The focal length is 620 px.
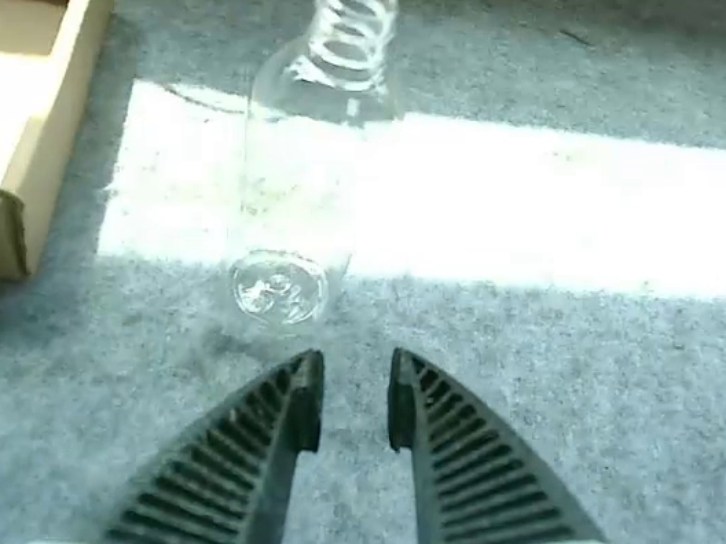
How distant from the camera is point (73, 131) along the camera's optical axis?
0.228 meters

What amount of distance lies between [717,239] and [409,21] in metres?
0.191

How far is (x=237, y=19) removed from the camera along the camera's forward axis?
294mm

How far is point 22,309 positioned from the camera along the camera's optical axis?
192mm

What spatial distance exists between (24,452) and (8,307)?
4.7cm

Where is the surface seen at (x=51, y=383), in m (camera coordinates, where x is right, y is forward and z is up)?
(-0.090, 0.182, -0.032)

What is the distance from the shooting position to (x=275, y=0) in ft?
1.017

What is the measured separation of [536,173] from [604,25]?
0.160m

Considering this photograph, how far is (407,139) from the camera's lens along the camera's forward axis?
0.912ft

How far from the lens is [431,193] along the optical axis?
0.263 m

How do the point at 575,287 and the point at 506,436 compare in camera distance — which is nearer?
the point at 506,436

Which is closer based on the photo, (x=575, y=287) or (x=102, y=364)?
(x=102, y=364)

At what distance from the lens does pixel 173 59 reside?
26.9 centimetres

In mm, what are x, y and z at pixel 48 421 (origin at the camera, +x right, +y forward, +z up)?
(-87, 176, -41)

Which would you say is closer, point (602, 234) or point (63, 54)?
point (63, 54)

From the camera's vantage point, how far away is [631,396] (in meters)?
0.231

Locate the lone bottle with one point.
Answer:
(303, 186)

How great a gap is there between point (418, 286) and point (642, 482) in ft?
0.333
